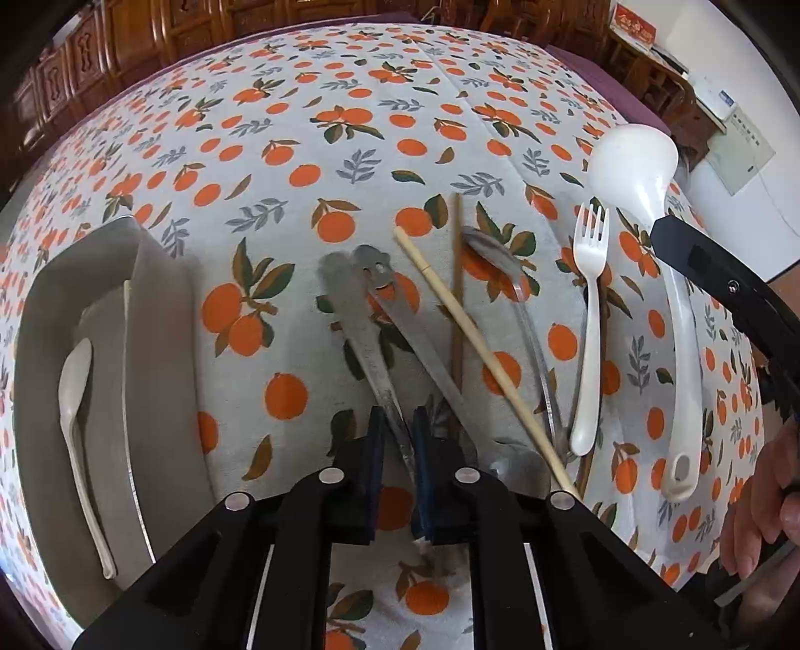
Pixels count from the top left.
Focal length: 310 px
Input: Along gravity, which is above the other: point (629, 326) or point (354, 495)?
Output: point (354, 495)
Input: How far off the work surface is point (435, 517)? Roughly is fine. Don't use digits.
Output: fifty-eight millimetres
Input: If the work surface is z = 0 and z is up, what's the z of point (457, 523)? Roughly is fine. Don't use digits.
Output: sixty millimetres
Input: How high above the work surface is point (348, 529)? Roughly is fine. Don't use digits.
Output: fifty-eight millimetres
